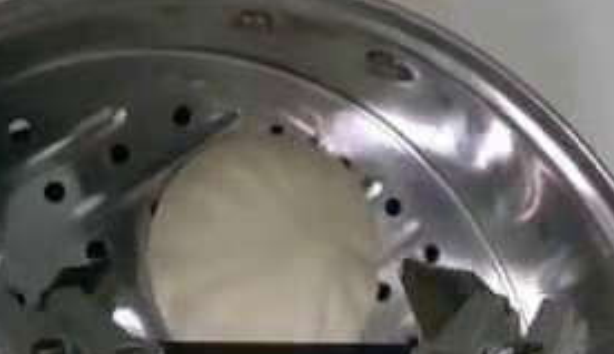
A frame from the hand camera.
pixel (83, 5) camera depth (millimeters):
206
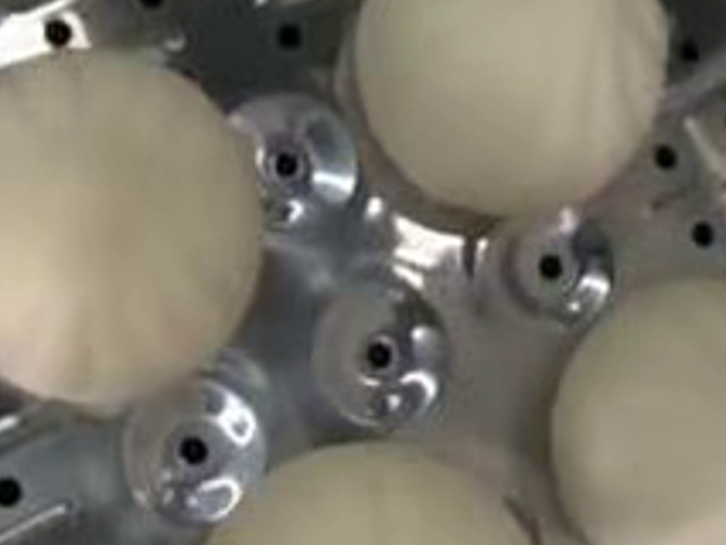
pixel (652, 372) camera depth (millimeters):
249
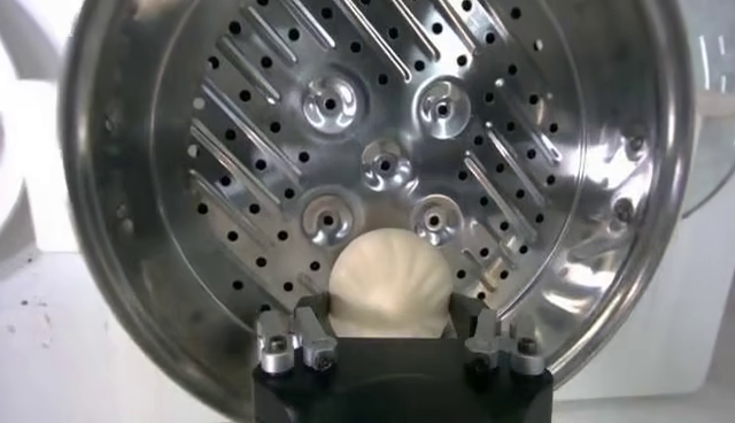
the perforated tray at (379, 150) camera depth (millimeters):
240
